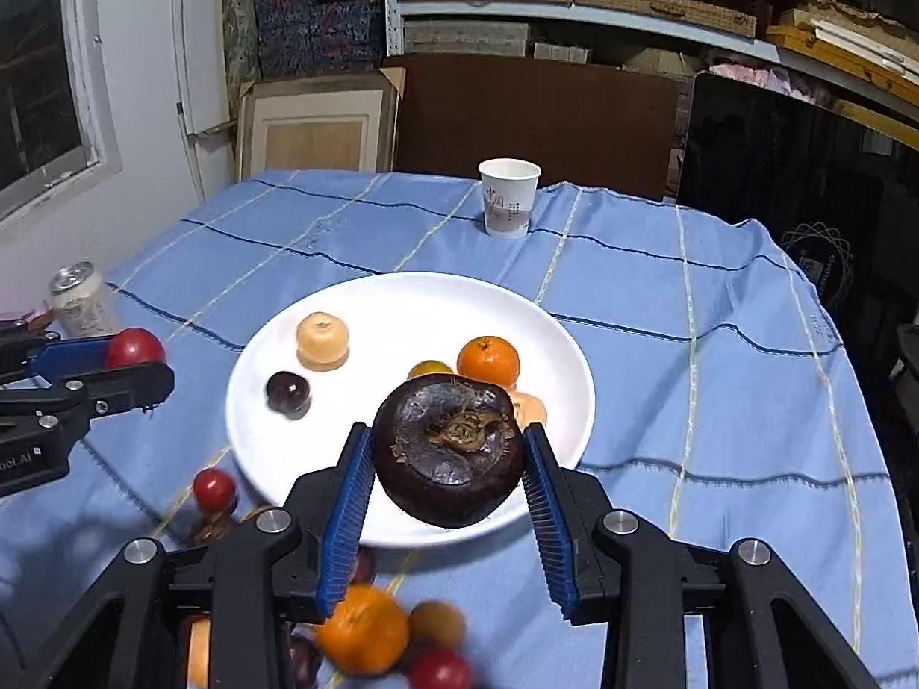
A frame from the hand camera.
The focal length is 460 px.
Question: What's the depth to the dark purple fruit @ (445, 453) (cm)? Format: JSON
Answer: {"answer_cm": 11.0}

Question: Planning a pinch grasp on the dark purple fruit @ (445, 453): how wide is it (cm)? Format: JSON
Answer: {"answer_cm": 3.9}

